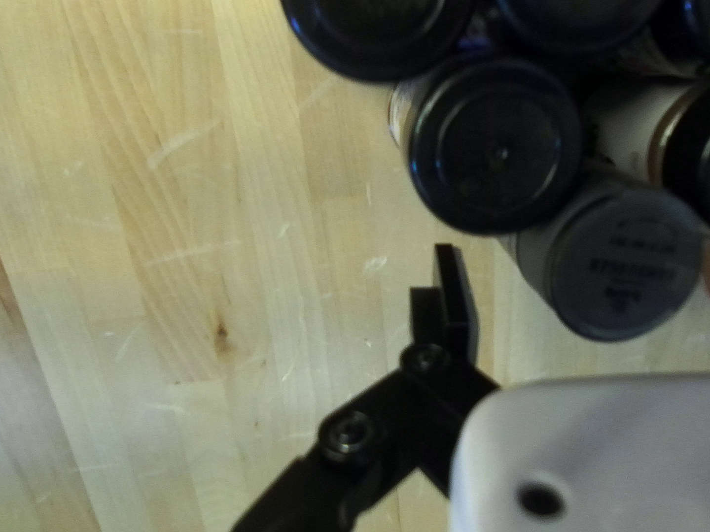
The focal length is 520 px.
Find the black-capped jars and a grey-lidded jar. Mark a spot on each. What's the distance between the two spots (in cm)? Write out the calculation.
Black-capped jars: at (494, 145), depth ≈ 12.4 cm
Grey-lidded jar: at (633, 270), depth ≈ 13.5 cm
Offset in the image plane ≈ 4.9 cm
Depth offset = 13.5 − 12.4 = 1.1 cm
Distance = √(offset in the image plane² + depth offset²) = √(4.9² + 1.1²) = 5.0 cm
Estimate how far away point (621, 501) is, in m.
0.069
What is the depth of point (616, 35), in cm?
11.8
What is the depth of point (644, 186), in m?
0.130
